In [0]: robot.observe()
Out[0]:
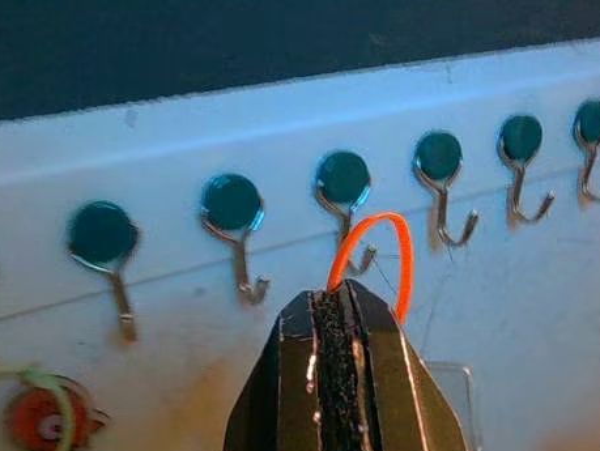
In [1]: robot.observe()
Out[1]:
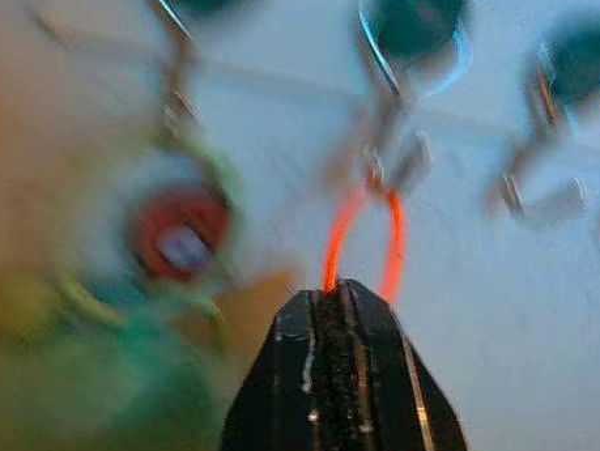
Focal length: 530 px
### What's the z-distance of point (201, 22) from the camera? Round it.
4in

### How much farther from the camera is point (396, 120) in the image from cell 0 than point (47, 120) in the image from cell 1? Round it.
4in

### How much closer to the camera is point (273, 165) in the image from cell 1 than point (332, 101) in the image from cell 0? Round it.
2in

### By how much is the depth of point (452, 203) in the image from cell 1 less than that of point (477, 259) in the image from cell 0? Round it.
3in

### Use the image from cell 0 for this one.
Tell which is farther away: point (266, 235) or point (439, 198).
Point (439, 198)

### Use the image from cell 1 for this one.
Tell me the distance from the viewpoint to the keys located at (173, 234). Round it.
4in

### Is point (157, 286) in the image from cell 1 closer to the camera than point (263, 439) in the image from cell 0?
No

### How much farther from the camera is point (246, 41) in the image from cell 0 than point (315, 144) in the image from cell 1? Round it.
2in

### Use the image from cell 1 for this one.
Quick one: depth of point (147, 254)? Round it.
4in

